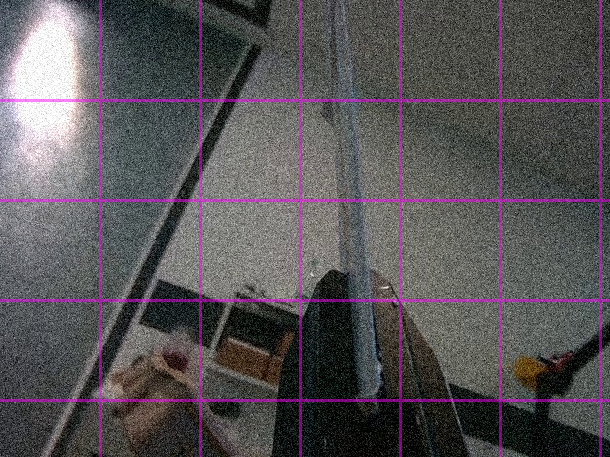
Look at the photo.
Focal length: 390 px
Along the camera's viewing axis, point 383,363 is 7.0 cm out.
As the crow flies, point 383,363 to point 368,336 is 0.5 cm.
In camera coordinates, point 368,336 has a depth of 7.1 cm.
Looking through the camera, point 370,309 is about 7.5 cm away.
